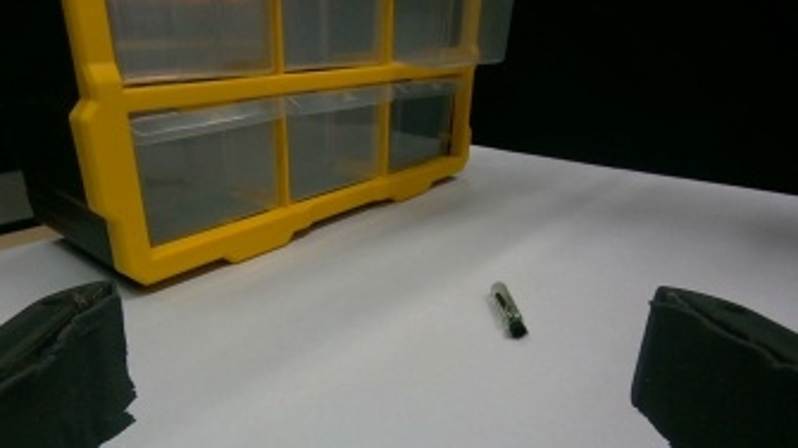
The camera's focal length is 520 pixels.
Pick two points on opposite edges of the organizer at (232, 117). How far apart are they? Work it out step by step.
True span: about 41.0 cm
Edges: (20, 140), (468, 140)
Apparent span = 468 - 20 = 448 px
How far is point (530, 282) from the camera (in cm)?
33.6
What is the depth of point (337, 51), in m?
0.39
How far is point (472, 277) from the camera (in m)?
0.34
